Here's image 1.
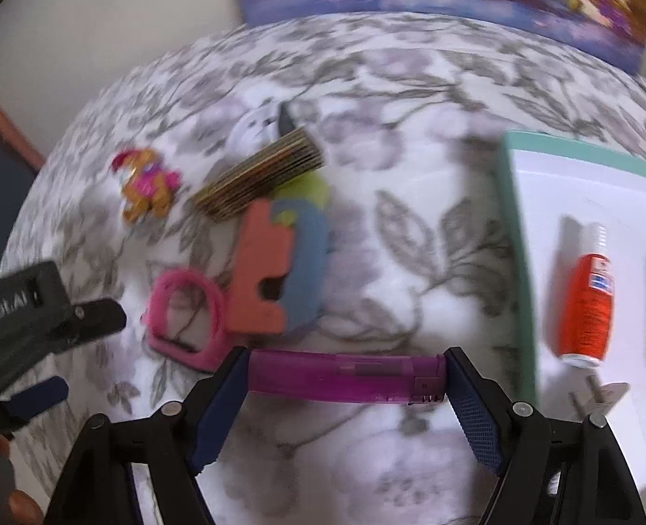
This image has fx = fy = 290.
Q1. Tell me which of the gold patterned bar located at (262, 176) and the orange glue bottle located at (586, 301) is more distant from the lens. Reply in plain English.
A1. That's the gold patterned bar.

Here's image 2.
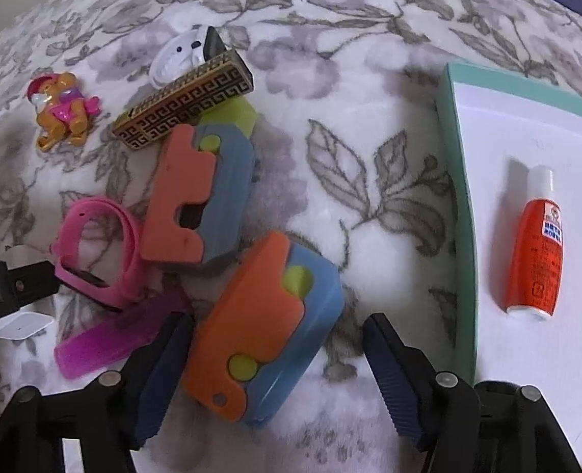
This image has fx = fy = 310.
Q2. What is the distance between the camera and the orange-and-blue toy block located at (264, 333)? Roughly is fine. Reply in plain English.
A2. Roughly 0.10 m from the viewpoint.

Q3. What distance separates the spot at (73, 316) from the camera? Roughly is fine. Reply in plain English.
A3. The depth is 0.13 m.

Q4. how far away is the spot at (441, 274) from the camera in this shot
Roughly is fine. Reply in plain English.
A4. Estimated at 0.13 m.

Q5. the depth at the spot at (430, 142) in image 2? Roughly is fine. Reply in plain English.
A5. About 0.15 m.

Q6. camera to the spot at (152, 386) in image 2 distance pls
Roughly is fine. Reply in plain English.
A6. The depth is 0.07 m.

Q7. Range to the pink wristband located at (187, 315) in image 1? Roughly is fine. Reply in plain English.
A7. It's 0.15 m away.

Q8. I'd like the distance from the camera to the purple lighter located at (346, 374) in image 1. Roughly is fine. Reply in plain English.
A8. It's about 0.10 m away.

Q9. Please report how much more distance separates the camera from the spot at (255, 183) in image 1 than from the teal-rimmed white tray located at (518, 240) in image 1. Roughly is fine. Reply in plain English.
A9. The spot at (255, 183) in image 1 is 0.05 m farther back.

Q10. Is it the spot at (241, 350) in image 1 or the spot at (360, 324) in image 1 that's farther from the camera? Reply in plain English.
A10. The spot at (360, 324) in image 1 is farther.

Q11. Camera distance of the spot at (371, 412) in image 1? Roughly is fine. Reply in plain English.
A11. Depth: 0.11 m.

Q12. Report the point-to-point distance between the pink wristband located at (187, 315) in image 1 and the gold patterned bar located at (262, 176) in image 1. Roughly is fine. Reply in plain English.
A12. The distance is about 0.09 m.

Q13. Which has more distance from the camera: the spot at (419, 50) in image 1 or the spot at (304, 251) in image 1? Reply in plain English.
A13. It's the spot at (419, 50) in image 1.

